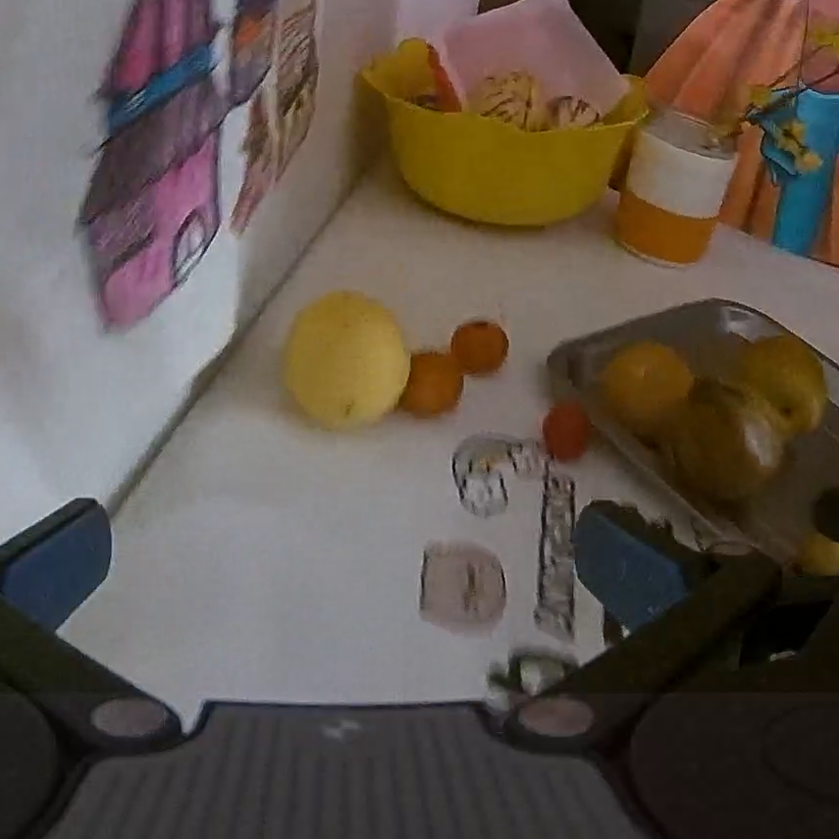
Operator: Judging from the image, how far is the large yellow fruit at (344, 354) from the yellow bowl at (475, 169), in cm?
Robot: 22.8 cm
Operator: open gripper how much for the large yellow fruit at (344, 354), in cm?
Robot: 5.4 cm
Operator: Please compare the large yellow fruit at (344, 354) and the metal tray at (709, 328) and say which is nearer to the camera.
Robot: the large yellow fruit
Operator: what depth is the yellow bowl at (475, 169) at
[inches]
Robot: 18.6 in
